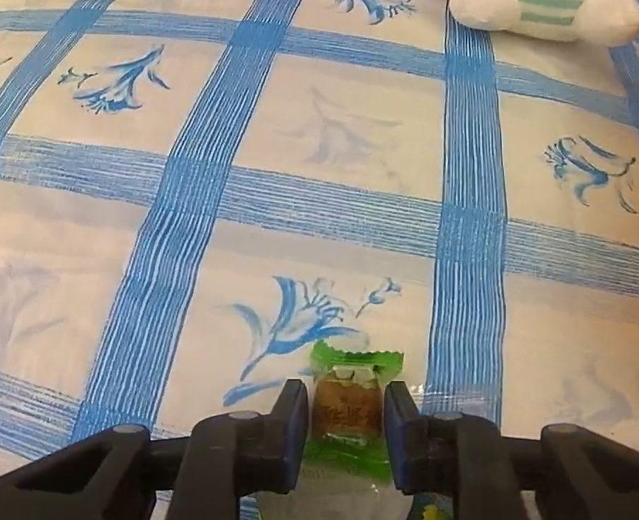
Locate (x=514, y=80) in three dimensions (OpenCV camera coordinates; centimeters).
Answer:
(10.8, -10.1, 26.9)

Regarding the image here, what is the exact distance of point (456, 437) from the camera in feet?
0.311

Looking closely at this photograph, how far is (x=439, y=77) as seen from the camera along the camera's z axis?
26.5 cm

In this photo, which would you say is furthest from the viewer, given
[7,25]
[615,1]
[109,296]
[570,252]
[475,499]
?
[7,25]

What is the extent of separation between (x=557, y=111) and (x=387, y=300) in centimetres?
15.5

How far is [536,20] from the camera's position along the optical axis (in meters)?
0.271

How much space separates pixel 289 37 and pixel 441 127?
0.333ft

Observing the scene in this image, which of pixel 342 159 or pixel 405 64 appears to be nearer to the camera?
pixel 342 159

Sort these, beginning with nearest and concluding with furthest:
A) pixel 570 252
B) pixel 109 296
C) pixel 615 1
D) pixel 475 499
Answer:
pixel 475 499, pixel 109 296, pixel 570 252, pixel 615 1

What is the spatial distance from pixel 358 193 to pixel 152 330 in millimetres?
100

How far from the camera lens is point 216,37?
27.3cm

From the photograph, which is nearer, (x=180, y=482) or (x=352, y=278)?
(x=180, y=482)

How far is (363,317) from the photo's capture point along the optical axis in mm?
191

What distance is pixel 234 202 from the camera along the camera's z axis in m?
0.214

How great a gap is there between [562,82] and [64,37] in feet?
0.972

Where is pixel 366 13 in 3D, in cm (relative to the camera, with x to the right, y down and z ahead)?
(2.7, -15.0, 29.6)

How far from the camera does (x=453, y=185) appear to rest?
0.739ft

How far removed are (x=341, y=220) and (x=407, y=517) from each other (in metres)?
0.116

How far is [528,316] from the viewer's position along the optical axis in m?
0.195

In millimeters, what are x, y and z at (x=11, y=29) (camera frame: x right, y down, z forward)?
(-201, -148, 277)

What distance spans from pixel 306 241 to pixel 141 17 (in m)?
0.189

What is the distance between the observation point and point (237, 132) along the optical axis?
0.768 feet

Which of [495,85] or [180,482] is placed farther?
[495,85]
